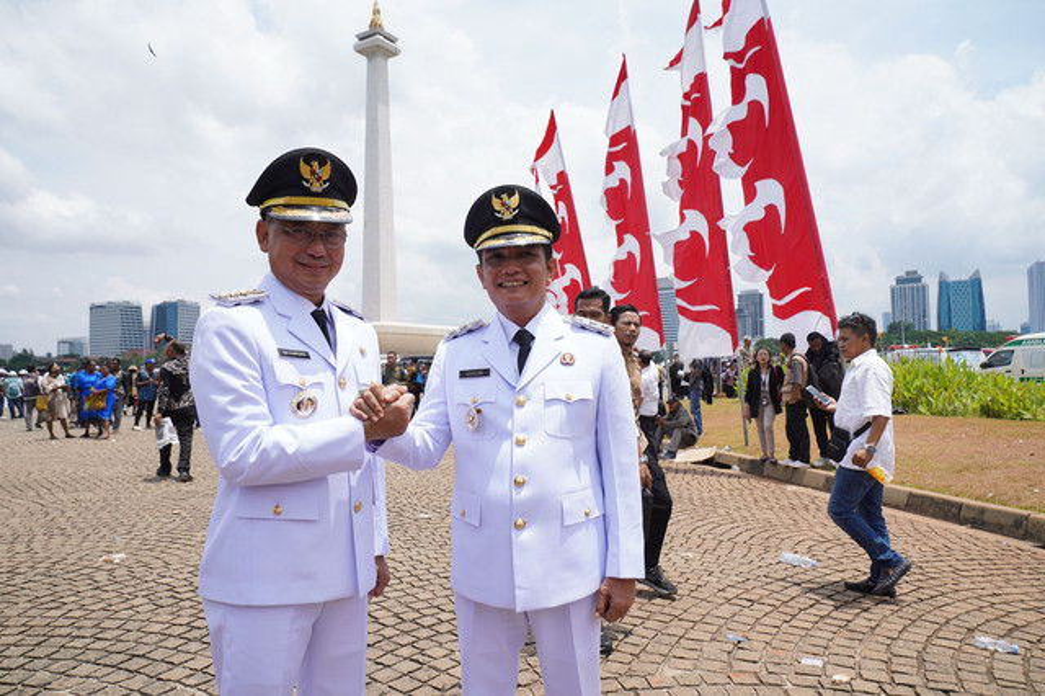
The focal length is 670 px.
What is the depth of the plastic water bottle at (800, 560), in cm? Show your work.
Edge pixels: (779, 556), (817, 564)
Physical size: about 31.0 cm
Apparent size = sqrt((817 - 779)^2 + (564 - 556)^2) = 39 px
Depth = focal length * physical size / apparent size = 670 * 31.0 / 39 = 532.6 cm
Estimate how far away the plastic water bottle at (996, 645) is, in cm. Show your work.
Edge pixels: (973, 640), (1019, 650)
Physical size: about 26.2 cm
Apparent size = sqrt((1019 - 973)^2 + (650 - 640)^2) = 47 px
Depth = focal length * physical size / apparent size = 670 * 26.2 / 47 = 373.5 cm
